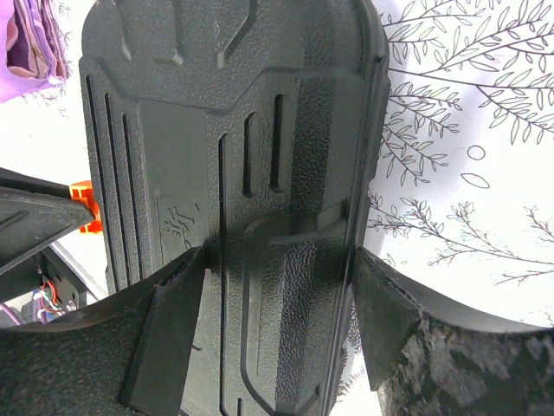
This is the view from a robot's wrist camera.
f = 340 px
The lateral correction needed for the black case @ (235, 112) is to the left.
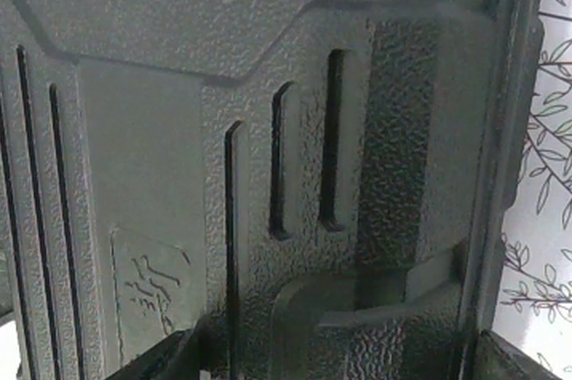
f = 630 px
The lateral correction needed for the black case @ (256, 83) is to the left.
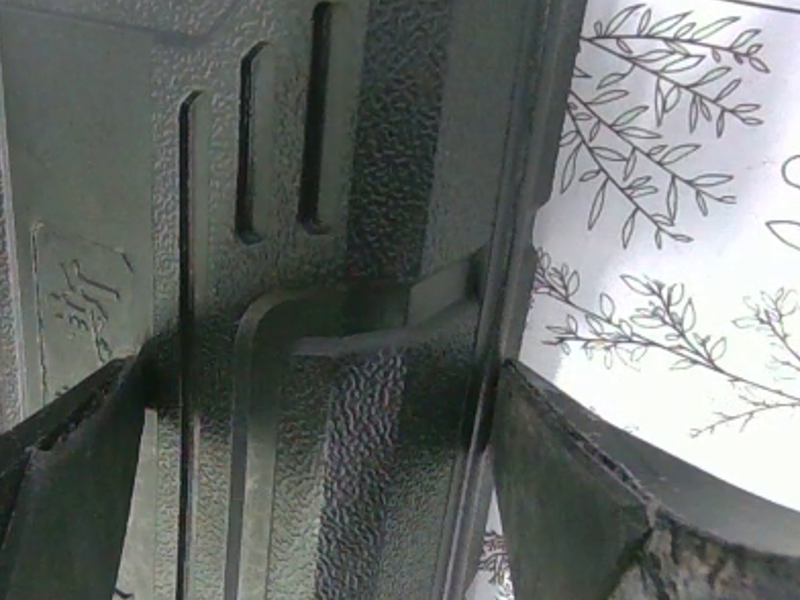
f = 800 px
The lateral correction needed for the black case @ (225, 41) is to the left.
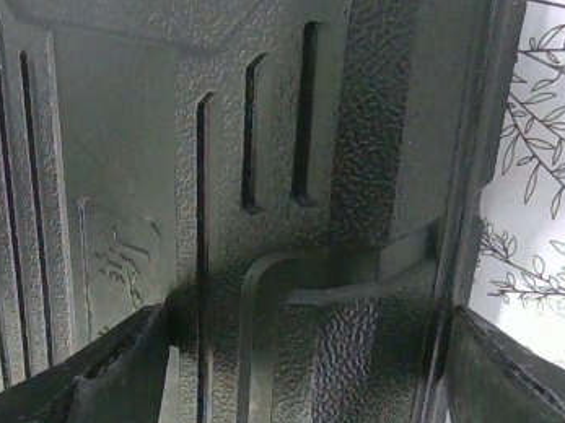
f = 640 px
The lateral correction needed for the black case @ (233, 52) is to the left.
